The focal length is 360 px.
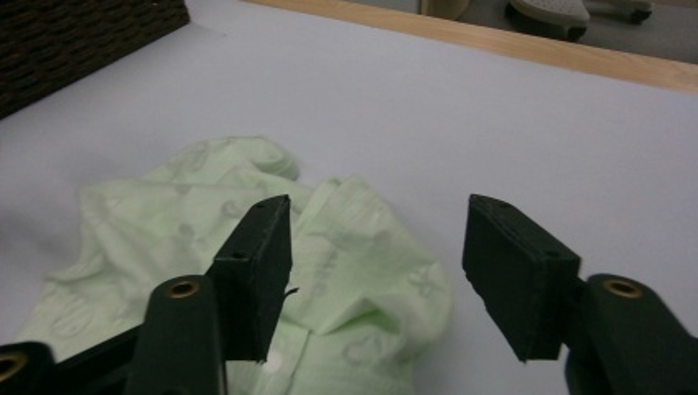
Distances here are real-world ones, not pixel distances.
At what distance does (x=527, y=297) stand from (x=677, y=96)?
314mm

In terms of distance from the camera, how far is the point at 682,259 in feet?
0.614

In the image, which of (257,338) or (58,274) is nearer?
(257,338)

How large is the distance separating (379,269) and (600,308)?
0.371ft

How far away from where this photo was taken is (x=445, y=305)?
15.9cm

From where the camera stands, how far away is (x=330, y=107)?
29.6 cm

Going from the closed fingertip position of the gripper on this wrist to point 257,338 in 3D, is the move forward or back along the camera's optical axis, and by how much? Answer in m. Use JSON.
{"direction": "back", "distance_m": 0.040}

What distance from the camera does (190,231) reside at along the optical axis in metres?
0.198

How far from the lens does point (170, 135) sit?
0.285m

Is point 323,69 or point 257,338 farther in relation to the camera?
point 323,69

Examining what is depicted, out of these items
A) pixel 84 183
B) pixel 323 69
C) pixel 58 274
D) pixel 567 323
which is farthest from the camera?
pixel 323 69

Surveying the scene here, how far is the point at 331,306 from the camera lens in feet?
0.539

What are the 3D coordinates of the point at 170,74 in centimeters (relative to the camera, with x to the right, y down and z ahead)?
(-17.5, -12.0, 35.0)

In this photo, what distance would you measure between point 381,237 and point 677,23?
2.152 metres

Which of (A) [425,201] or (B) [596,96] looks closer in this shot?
(A) [425,201]

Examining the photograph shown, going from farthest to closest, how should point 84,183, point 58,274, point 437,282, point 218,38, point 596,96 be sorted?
1. point 218,38
2. point 596,96
3. point 84,183
4. point 58,274
5. point 437,282

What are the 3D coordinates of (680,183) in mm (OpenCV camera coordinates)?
(206, -8, 220)

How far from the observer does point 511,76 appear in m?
0.310

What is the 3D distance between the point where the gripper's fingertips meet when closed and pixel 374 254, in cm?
6.1

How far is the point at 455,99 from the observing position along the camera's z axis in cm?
29.2

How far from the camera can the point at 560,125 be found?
0.865ft

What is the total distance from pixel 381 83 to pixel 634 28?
74.00 inches

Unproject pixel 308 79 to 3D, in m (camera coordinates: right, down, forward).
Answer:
(-0.036, -0.107, 0.326)

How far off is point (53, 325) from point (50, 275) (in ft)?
0.114

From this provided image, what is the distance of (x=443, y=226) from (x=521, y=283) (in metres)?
0.136

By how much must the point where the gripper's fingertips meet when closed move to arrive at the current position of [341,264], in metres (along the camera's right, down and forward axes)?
(-0.012, 0.026, 0.059)

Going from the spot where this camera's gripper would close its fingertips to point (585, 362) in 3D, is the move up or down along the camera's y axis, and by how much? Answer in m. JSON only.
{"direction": "down", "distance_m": 0.023}
